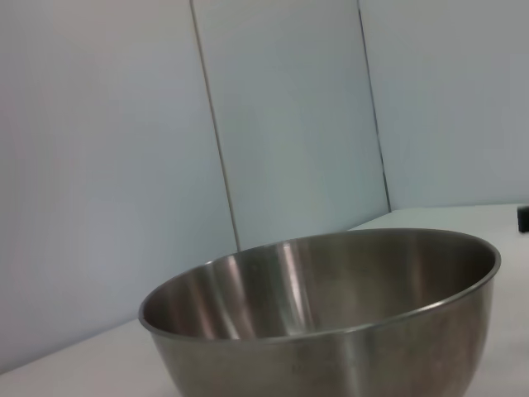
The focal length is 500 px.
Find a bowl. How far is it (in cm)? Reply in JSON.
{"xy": [366, 313], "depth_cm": 36.3}
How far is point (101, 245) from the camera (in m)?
0.57
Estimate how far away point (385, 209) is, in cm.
91.0
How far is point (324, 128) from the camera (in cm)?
79.9
